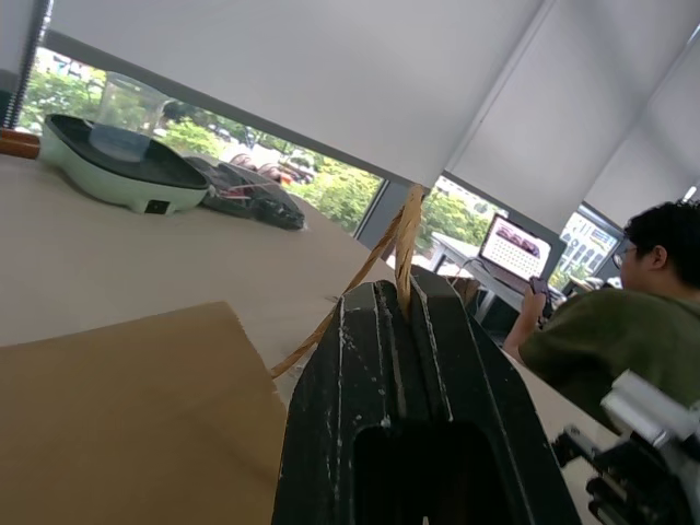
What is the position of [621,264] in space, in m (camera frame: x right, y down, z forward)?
(0.642, 0.003, 1.006)

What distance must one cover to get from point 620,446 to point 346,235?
0.623 m

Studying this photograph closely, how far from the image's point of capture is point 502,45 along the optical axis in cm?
139.4

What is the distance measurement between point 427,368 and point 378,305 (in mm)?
17

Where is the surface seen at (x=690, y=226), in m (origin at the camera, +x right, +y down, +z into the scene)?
(0.740, -0.077, 0.925)

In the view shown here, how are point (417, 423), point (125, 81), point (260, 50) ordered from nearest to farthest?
point (417, 423)
point (125, 81)
point (260, 50)

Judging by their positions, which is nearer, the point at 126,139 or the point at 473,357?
the point at 473,357

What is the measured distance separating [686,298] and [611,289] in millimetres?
161

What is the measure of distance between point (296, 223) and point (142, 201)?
27.5 cm

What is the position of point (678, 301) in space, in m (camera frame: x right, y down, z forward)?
(0.692, 0.080, 0.897)

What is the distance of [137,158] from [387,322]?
1.856 feet

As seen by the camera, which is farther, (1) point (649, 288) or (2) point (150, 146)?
(1) point (649, 288)

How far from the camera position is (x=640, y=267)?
967mm

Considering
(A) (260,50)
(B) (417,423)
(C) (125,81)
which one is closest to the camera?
(B) (417,423)

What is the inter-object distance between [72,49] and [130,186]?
0.329m

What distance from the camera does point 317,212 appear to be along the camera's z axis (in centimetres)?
88.3

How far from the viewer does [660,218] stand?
956 mm

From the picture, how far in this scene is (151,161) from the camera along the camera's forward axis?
1.918 ft

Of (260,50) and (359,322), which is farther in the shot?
(260,50)

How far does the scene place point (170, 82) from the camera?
763 millimetres

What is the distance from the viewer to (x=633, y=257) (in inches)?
38.56

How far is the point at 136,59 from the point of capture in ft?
2.338

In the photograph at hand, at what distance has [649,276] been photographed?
0.956 m
